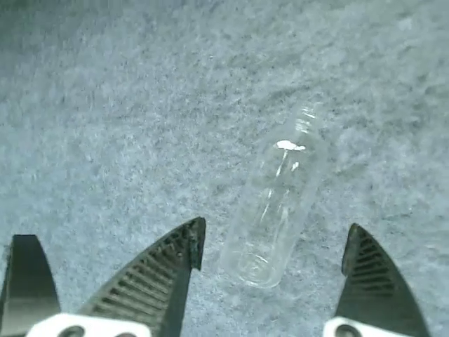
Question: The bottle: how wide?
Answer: About 1.9 inches

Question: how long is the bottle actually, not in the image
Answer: About 5.1 inches

